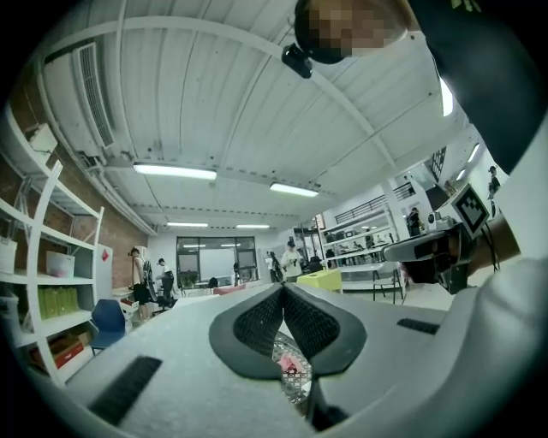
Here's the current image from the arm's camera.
Query: How far into the scene is point (342, 180), counting from the camera? Use metres. Digits only.
Result: 3.15
Query: how far away is point (266, 192) from the camera in this shot
Use metres. Digits only.
Result: 3.25
Query: Work out how far point (254, 216) is from the camera's viewpoint. Use metres. Digits only.
Result: 4.53
Query: Does point (315, 269) fall at a range of less than 1.9 meters from the camera? Return a boolean.
Result: False
Query: If you measured from the camera, how much farther would point (290, 224) be than point (163, 187)? Use metres. Digits only.
Result: 3.53
Query: Report the depth value at point (259, 180). Use metres. Digits only.
Result: 2.52
